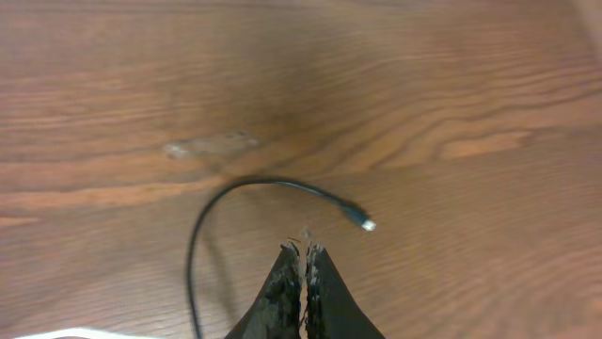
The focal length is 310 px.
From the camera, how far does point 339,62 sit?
324mm

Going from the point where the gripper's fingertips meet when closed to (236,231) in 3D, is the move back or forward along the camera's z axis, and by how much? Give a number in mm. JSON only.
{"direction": "forward", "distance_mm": 166}

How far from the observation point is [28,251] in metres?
0.231

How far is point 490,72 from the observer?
35.7 cm

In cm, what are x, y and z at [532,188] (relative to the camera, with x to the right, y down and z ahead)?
(25.1, 2.2, 32.3)

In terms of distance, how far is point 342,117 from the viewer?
307 millimetres

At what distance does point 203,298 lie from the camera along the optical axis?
243 millimetres

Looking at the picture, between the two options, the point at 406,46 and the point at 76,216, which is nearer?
the point at 76,216

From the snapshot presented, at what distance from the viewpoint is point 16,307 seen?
221 mm

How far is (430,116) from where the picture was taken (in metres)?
0.326

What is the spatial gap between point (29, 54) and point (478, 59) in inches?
18.26

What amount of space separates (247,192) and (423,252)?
0.565ft

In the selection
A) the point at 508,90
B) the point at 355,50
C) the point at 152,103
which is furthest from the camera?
the point at 508,90

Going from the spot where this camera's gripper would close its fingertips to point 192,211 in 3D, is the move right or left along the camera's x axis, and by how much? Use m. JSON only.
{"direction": "left", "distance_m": 0.090}

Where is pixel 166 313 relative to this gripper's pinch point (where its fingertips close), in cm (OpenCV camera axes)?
(-10.2, 7.8, 14.1)

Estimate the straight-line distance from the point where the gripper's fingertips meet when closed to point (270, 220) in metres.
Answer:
0.175

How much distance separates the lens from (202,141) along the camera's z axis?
0.277 meters

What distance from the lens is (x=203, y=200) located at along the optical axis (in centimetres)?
26.3

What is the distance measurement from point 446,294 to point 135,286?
26.6 centimetres

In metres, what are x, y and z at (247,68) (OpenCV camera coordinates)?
(-0.050, -0.100, 0.304)

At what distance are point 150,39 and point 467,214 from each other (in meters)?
0.357

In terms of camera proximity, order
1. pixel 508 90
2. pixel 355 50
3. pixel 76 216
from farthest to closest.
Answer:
1. pixel 508 90
2. pixel 355 50
3. pixel 76 216

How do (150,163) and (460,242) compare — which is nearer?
(150,163)

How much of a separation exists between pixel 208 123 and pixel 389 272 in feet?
0.701

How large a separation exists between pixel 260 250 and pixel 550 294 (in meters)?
0.285

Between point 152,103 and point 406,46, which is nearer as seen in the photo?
point 152,103

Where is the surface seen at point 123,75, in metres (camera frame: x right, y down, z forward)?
(-0.162, -0.086, 0.281)
